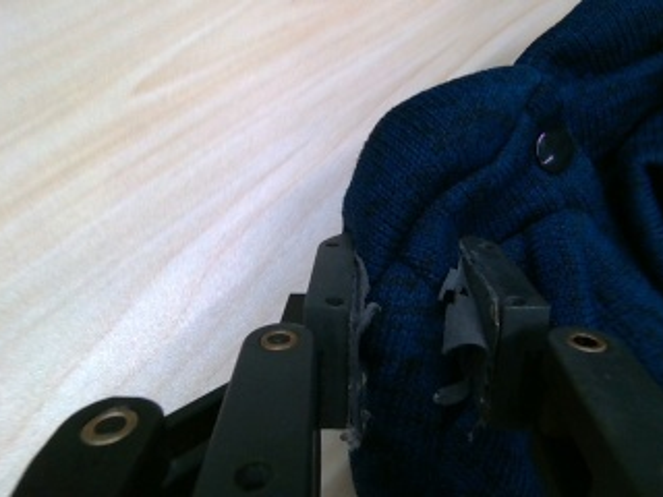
(1) Is point (492, 371) further away from the camera than point (98, 394)? Answer yes or no.
Solution: No.
(2) Camera distance of the small dark snap button @ (554, 148)?
Solution: About 9.5 cm.
(3) What's the distance from my viewpoint to point (23, 322)?
Solution: About 13.5 cm.
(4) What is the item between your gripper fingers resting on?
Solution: It is resting on a pale surface with a wood-grain pattern.
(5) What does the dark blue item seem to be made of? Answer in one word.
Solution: Fabric
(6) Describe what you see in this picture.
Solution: Your black gripper fingers, with torn grey padding, are positioned around the edge of a dark blue knitted garment with a button, lying on a light wood-grain surface.
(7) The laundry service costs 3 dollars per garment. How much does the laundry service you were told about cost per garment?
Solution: It costs 3 dollars per garment.
